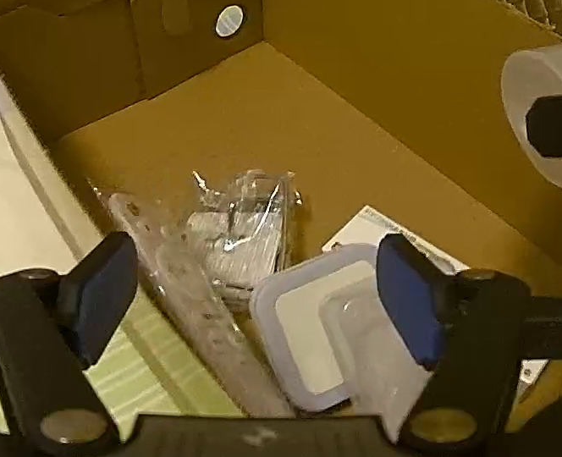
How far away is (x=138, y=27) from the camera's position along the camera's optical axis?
0.379 metres

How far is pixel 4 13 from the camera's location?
0.314 m

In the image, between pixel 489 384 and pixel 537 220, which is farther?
pixel 537 220

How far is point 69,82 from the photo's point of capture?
37.6cm

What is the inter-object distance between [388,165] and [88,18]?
0.206 meters

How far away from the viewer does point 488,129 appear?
13.03 inches

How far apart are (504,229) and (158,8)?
0.835ft

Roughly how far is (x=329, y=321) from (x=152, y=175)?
0.170 meters

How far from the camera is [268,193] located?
1.097 ft

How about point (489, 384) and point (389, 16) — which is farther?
point (389, 16)

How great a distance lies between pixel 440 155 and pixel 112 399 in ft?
0.771

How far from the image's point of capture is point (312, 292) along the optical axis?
0.273 m

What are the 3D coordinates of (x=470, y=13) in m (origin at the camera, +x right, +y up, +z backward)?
(0.096, 0.104, -0.294)

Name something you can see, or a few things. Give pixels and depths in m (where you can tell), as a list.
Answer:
- clear ruler-like strip [190, 305]
- white lidded container [317, 334]: 0.267 m

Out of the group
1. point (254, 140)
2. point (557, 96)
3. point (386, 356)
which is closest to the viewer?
point (557, 96)

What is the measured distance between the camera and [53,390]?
0.071m

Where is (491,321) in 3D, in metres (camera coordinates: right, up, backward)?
(0.031, -0.015, -0.089)

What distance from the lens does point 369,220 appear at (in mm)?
331
